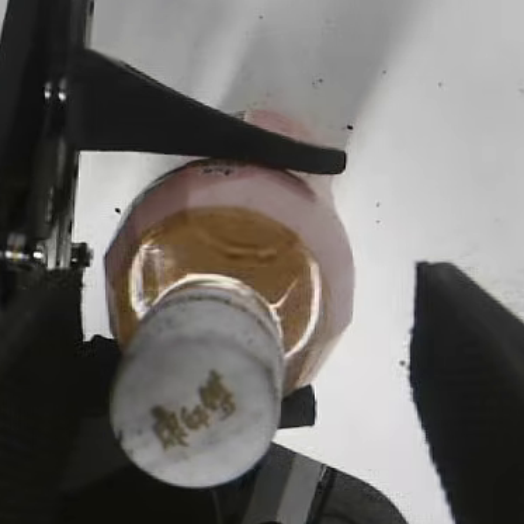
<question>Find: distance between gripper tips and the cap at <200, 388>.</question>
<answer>approx. 1.5cm</answer>
